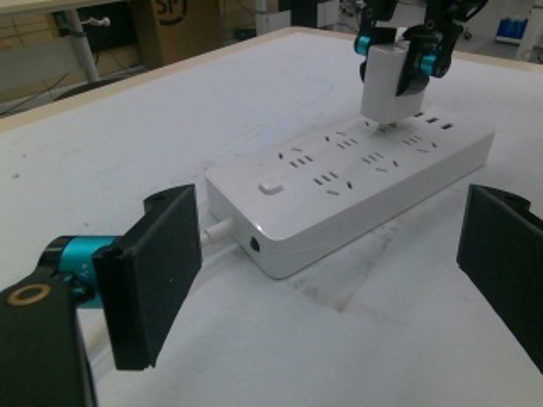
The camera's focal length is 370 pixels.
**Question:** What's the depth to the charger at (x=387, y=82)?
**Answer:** 24.6 cm

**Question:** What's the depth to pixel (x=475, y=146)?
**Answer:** 26.3 cm

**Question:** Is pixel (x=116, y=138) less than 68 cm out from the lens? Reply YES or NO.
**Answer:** YES

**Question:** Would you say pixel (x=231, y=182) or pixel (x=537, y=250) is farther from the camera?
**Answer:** pixel (x=231, y=182)

